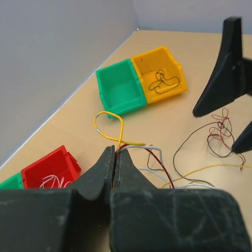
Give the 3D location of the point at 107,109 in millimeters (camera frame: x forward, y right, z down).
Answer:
(588, -53, -47)

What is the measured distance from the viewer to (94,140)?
59.1 centimetres

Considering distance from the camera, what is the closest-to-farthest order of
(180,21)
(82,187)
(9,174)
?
(82,187) < (9,174) < (180,21)

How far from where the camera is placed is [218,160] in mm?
451

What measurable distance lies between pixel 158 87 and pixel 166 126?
15.6 centimetres

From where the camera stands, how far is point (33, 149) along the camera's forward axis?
0.643 meters

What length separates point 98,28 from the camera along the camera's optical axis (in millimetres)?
792

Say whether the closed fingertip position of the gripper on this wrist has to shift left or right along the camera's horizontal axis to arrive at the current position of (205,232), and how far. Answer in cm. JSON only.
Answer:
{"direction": "right", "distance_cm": 1.8}

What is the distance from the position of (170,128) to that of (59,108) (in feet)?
1.348

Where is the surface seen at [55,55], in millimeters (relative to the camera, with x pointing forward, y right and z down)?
(680, -234, -234)

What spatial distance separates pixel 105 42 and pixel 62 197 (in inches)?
34.63

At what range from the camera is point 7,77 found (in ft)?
1.906

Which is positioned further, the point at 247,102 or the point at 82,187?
the point at 247,102

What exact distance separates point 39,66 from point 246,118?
2.002 feet

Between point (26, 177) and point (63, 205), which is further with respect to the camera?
point (26, 177)

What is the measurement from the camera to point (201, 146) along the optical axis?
0.484 meters

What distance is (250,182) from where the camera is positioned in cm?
40.3

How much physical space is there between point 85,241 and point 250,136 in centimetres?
19.1

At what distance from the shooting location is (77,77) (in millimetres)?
777

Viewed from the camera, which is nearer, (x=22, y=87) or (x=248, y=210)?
(x=248, y=210)

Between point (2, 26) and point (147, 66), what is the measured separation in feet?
1.410

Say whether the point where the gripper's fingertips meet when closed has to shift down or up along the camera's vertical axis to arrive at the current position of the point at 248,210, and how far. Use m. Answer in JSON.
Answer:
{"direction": "down", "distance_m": 0.138}

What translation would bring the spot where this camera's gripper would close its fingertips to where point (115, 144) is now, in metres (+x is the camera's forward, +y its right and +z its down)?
(0.413, -0.022, 0.033)

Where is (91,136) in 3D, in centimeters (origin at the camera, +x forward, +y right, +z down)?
(60.6, -10.3, 3.2)

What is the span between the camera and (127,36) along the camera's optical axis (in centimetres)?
93.5

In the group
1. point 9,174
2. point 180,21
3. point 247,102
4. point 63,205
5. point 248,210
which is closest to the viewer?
point 63,205

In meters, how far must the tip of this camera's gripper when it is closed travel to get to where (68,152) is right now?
0.367
